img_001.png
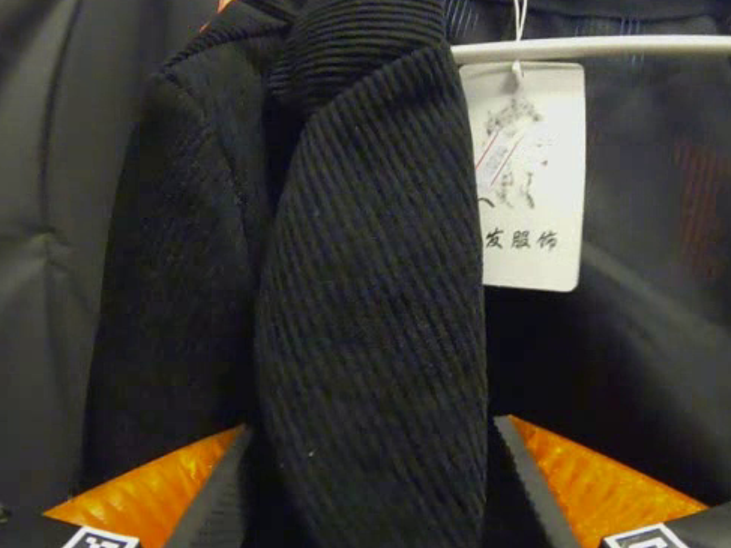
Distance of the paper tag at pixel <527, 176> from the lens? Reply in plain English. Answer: Measured from the camera, the paper tag at pixel <527, 176> is 147 millimetres away.
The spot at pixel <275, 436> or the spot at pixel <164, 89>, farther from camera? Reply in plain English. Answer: Out of the spot at pixel <275, 436> and the spot at pixel <164, 89>, the one further from the camera is the spot at pixel <164, 89>.
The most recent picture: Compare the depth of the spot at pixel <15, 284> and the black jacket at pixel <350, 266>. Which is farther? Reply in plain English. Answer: Looking at the spot at pixel <15, 284> and the black jacket at pixel <350, 266>, the one further back is the spot at pixel <15, 284>.
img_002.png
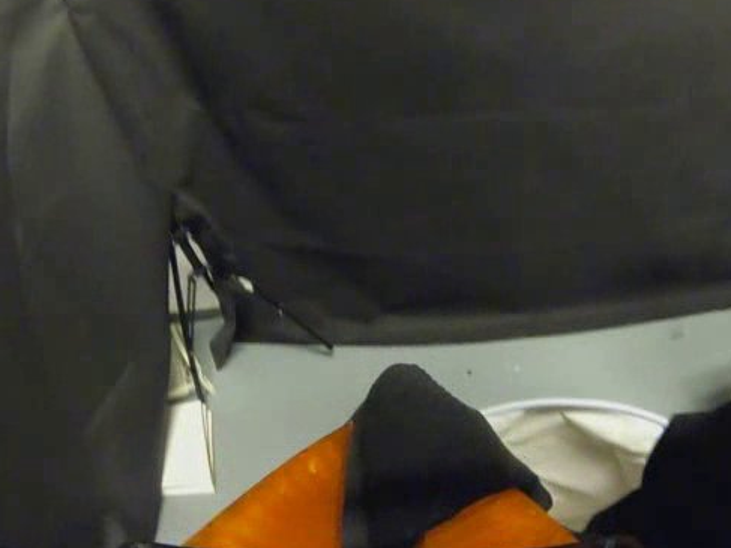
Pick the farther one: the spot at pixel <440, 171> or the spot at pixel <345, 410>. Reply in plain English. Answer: Of the spot at pixel <440, 171> and the spot at pixel <345, 410>, the one farther from the camera is the spot at pixel <345, 410>.
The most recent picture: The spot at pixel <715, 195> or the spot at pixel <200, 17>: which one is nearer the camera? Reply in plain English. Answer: Comparing how far the spot at pixel <715, 195> and the spot at pixel <200, 17> are from the camera, the nearer is the spot at pixel <200, 17>.
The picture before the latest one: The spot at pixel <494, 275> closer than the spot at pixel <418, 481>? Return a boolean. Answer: False
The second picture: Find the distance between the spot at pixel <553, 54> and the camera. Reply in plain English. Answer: From the lens, the spot at pixel <553, 54> is about 657 millimetres away.
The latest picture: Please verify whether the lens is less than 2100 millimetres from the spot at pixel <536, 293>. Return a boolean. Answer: True
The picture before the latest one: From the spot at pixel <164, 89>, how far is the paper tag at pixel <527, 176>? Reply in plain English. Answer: The direct distance between the spot at pixel <164, 89> and the paper tag at pixel <527, 176> works out to 131 millimetres.
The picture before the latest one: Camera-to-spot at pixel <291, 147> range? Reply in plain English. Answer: The camera sees the spot at pixel <291, 147> at a depth of 144 millimetres.
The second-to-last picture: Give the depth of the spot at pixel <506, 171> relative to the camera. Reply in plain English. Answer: The camera is separated from the spot at pixel <506, 171> by 150 millimetres.
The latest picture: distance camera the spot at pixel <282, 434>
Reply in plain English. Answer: The spot at pixel <282, 434> lies at roughly 940 millimetres from the camera.
